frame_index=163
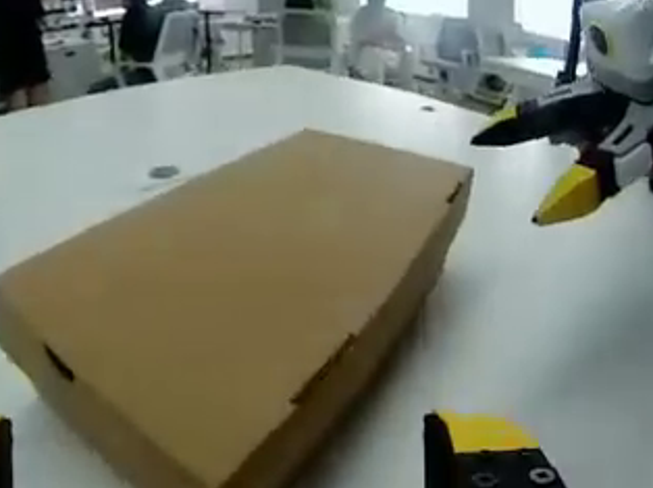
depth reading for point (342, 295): 188 mm.
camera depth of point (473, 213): 477 mm.
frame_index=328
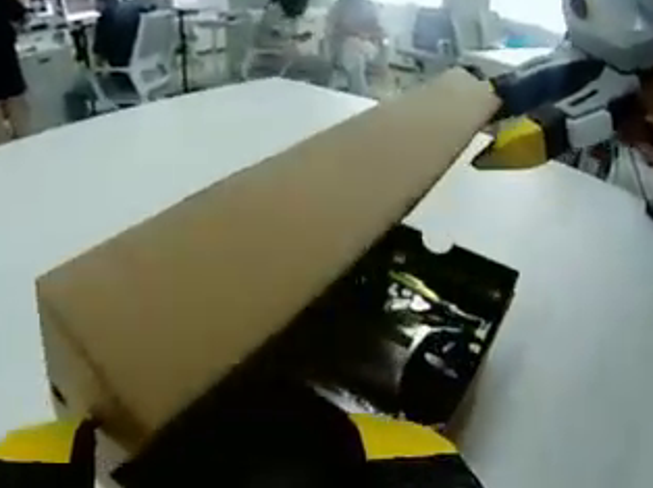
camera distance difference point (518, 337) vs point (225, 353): 300 mm.
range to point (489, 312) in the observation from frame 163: 330 mm.
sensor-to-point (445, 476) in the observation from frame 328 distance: 83 mm.
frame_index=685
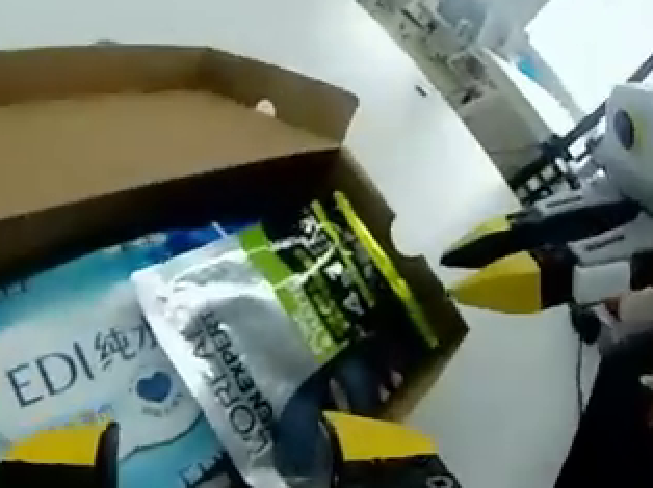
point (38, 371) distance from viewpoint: 148 mm.
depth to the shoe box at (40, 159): 174 mm.
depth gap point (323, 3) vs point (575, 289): 586 mm.
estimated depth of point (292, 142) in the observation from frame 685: 275 mm.
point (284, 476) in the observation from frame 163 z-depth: 169 mm.
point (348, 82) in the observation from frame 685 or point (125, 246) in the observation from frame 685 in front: Point (125, 246) in the observation from frame 685.
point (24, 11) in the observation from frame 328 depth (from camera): 1883 mm.
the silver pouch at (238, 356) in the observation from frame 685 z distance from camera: 182 mm.
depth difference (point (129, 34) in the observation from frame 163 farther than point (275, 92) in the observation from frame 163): 1474 mm.
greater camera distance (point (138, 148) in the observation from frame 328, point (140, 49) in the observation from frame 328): Point (140, 49) in the observation from frame 328.
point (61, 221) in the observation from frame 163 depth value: 389 mm.
